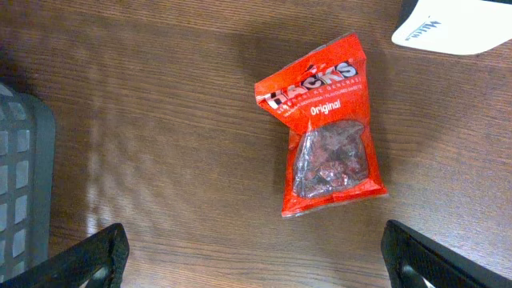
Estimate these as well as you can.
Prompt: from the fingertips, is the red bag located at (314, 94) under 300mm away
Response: Yep

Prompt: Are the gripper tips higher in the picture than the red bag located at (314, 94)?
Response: Nope

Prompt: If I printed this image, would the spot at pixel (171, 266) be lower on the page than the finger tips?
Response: Yep

